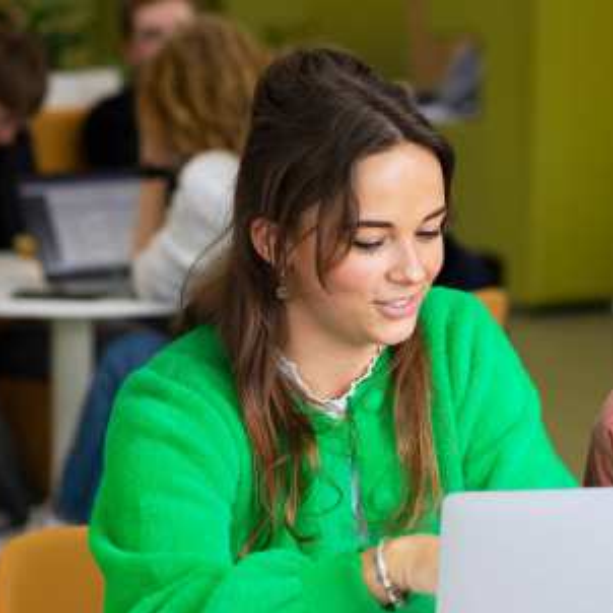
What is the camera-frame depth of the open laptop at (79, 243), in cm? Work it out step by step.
Opposite edges: (20, 211), (140, 211)
Real size across the line of sight ≈ 25.6 cm
Apparent size = 140 − 20 = 120 px
Focal length ≈ 2030 px
Depth = focal length × real size ÷ apparent size = 2030 × 25.6 ÷ 120 = 433.1 cm
